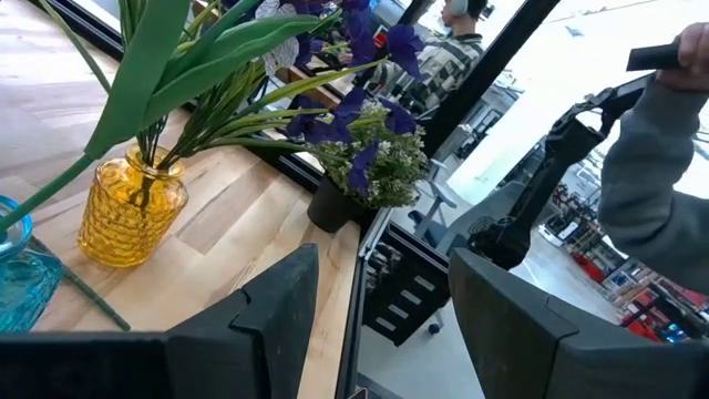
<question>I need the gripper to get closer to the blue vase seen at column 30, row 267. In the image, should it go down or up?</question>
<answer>down</answer>
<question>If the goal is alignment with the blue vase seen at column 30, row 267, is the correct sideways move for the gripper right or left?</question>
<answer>left</answer>
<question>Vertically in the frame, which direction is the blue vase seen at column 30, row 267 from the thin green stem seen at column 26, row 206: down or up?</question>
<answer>down</answer>
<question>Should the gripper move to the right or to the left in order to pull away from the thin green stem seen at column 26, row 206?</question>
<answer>right</answer>
